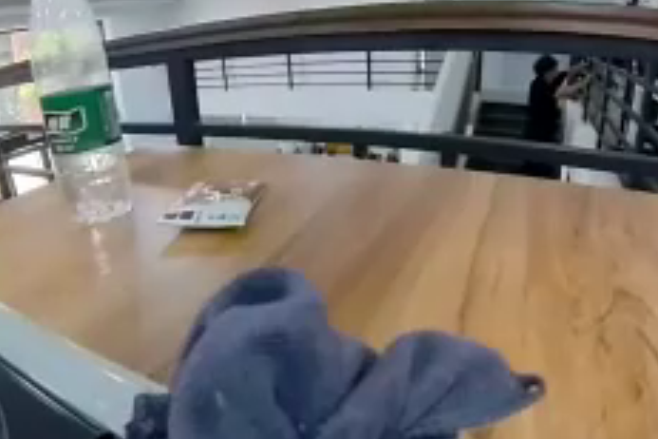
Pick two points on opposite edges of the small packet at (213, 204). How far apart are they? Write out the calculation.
Physical size ≈ 9.6 cm
Edge pixels: (168, 207), (254, 203)
Size in the image = √((254 − 168)² + (207 − 203)²) = 86 px
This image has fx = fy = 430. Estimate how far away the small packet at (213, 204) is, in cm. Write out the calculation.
Depth = focal length × physical size / size in the image = 430 × 9.6 / 86 = 48.0 cm
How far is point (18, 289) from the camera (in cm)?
36.9
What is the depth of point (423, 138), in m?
0.741
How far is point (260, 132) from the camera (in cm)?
91.9
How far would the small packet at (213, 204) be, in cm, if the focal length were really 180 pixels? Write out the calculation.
Depth = focal length × physical size / size in the image = 180 × 9.6 / 86 = 20.1 cm
